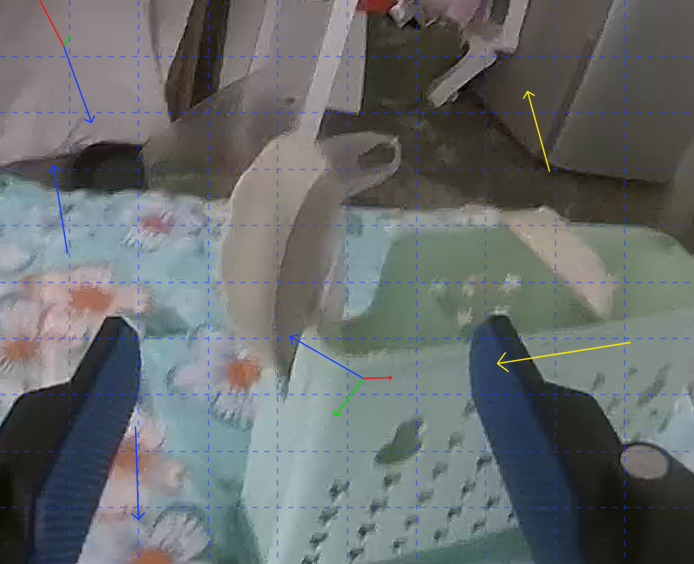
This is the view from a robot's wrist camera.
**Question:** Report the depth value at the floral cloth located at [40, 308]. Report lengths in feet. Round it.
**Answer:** around 1 ft

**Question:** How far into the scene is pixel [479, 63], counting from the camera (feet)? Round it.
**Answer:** around 7 ft

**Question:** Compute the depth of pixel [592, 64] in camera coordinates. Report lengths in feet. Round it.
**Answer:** around 6 ft

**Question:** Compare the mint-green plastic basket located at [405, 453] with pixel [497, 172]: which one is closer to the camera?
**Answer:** the mint-green plastic basket located at [405, 453]

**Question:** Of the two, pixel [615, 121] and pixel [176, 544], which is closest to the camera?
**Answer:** pixel [176, 544]

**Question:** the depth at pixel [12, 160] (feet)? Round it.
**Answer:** around 4 ft

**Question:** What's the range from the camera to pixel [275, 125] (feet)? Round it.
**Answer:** around 4 ft

